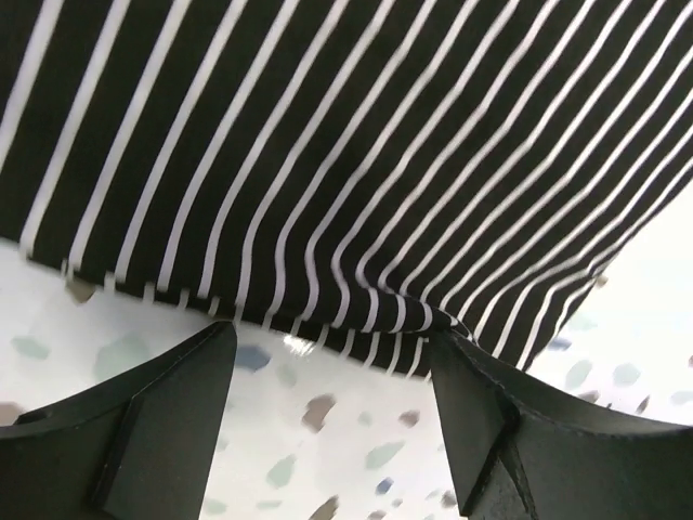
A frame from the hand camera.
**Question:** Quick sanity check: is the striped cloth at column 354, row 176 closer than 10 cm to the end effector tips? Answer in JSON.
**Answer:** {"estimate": true}

